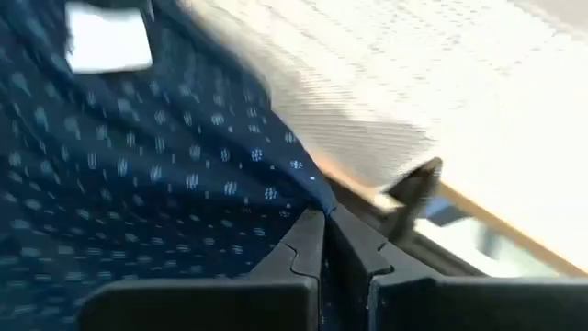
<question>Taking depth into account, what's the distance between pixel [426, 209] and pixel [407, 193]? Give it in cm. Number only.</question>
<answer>1.9</answer>
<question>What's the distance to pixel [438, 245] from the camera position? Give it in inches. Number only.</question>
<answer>10.3</answer>
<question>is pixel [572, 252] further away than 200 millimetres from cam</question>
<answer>Yes</answer>
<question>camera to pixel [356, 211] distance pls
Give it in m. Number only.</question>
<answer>0.264</answer>
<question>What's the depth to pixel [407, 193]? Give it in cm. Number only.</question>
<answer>24.8</answer>
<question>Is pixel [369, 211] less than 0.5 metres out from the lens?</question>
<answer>Yes</answer>
